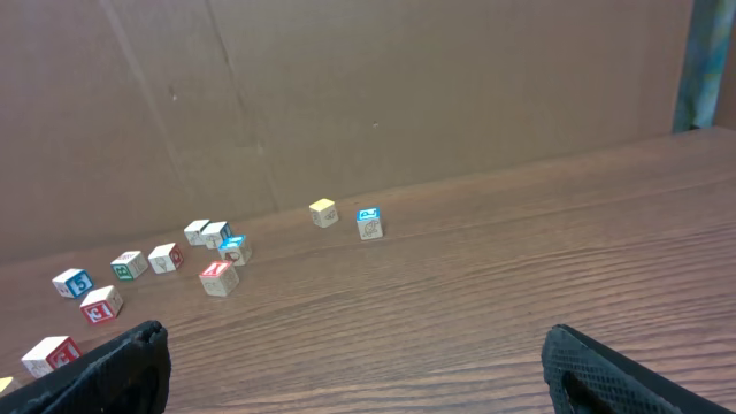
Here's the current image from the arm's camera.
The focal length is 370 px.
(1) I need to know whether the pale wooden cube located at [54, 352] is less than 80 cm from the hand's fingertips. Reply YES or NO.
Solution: YES
